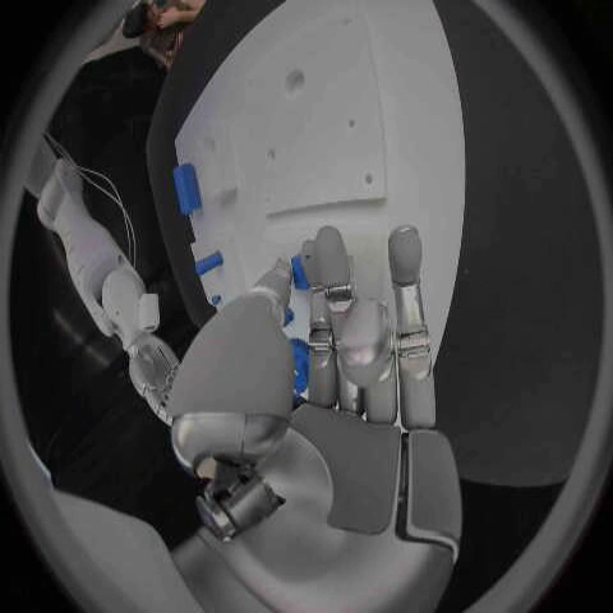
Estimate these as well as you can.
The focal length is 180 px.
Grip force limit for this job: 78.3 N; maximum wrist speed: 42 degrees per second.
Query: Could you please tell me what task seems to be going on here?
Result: Handling small parts for assembly
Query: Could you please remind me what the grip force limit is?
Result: 78.3 N
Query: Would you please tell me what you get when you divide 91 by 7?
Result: Dividing 91 by 7 gives 13.
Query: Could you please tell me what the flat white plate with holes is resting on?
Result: A white tabletop
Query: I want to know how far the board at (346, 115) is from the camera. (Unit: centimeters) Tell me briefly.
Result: It's roughly 8.3 cm from the lens.
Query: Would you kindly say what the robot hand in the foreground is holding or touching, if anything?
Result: It seems to have a small blue part between its thumb and fingers, though the hand partly hides it.
